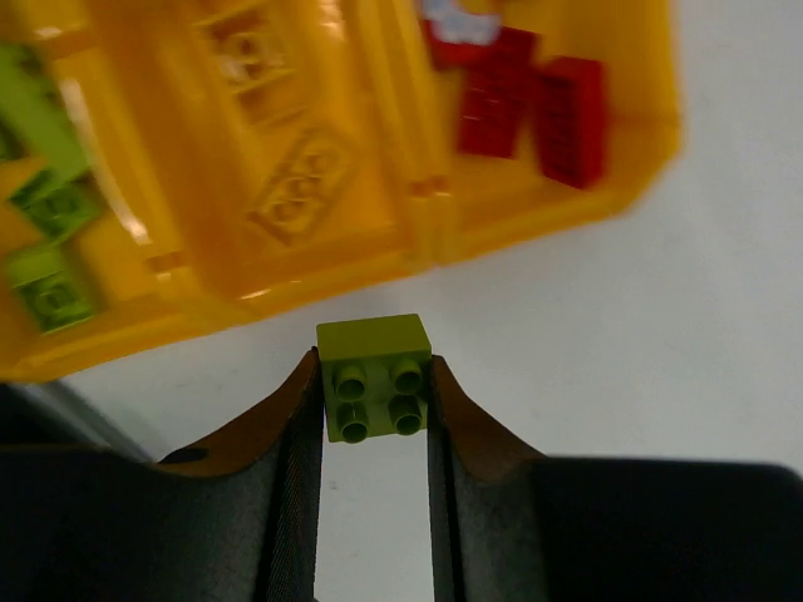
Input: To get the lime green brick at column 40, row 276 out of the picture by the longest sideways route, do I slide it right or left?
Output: Right
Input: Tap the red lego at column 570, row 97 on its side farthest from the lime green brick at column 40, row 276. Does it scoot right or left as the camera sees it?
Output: Left
